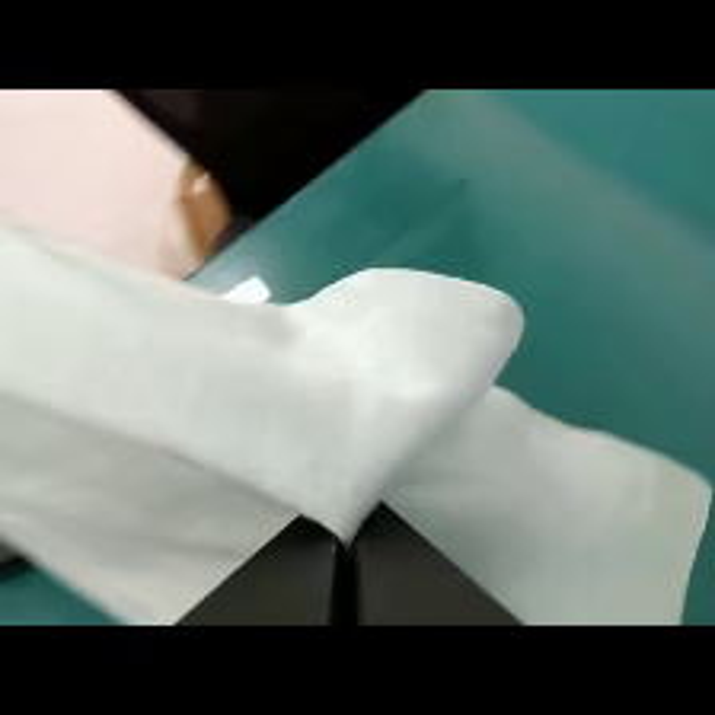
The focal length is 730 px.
the point at (387, 544) vs the point at (451, 592), which is further away
Answer: the point at (387, 544)
